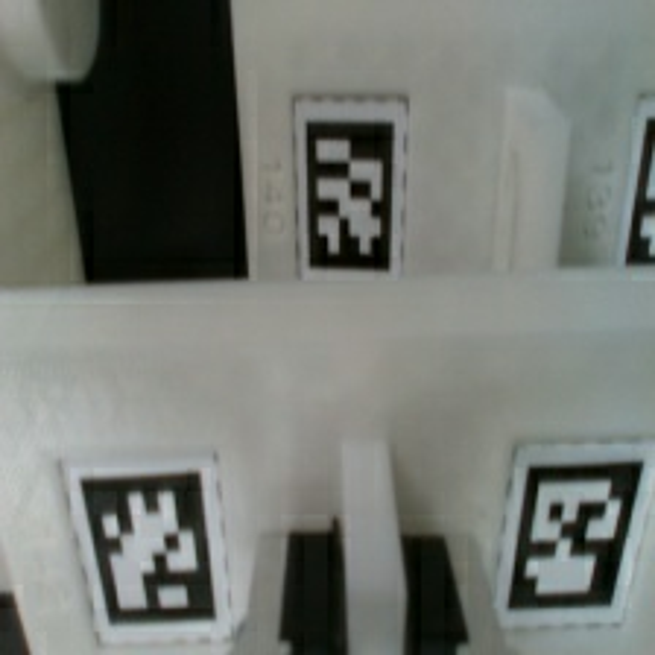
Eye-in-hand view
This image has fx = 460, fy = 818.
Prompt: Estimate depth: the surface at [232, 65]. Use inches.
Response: 4.5 in

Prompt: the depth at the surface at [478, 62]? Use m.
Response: 0.106 m

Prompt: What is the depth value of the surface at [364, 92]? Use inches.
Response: 4.0 in

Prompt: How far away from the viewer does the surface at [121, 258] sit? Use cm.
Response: 13.0 cm

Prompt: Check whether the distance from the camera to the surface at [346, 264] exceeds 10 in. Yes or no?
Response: no

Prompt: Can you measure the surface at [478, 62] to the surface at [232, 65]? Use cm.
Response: 5.9 cm

